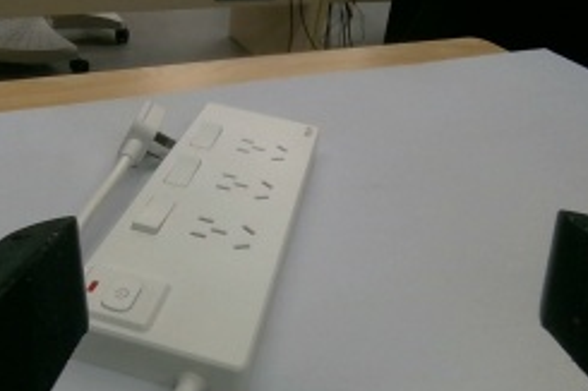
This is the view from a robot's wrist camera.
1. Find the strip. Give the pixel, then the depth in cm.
(219, 217), 28.1 centimeters
